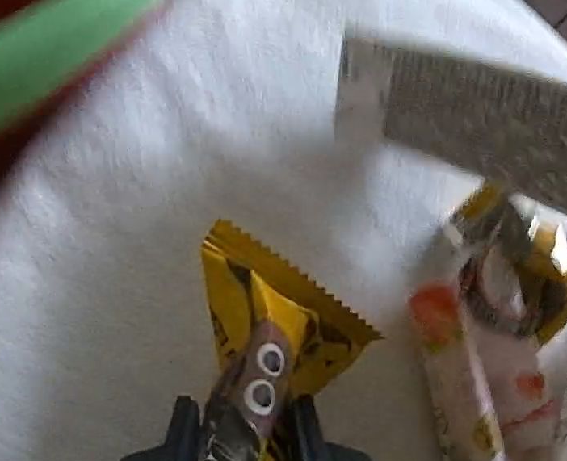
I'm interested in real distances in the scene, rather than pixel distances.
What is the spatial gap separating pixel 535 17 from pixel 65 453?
41.1 cm

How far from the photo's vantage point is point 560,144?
12.2cm

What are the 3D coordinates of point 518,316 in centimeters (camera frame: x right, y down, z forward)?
(7.8, 2.6, 14.9)

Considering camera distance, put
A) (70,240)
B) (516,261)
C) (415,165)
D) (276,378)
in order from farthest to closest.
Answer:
(415,165) > (516,261) > (70,240) > (276,378)

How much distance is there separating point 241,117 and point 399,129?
0.181 ft

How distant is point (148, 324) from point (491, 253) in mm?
111

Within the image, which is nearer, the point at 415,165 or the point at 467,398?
the point at 467,398

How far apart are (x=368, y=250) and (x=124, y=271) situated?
0.281 feet

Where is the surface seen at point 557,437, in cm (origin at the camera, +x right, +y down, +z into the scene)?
(8.9, 6.2, 13.0)

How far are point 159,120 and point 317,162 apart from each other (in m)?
0.059

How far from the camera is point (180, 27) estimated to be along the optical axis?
0.178 meters

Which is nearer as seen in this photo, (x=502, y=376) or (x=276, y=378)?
(x=276, y=378)

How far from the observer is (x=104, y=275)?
0.133m

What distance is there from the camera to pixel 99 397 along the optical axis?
120 mm

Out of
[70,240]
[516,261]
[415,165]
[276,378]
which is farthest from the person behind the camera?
[415,165]

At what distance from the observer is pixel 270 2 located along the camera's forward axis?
0.207 meters

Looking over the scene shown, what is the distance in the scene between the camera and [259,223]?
0.530 feet

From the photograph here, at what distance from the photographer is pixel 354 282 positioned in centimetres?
16.9

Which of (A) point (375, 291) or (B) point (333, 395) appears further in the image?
(A) point (375, 291)

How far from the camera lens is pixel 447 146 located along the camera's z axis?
15.0 cm

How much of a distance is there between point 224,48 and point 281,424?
0.462 ft

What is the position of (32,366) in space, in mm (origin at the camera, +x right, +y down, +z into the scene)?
(-65, 34, 114)

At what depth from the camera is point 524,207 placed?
0.507ft
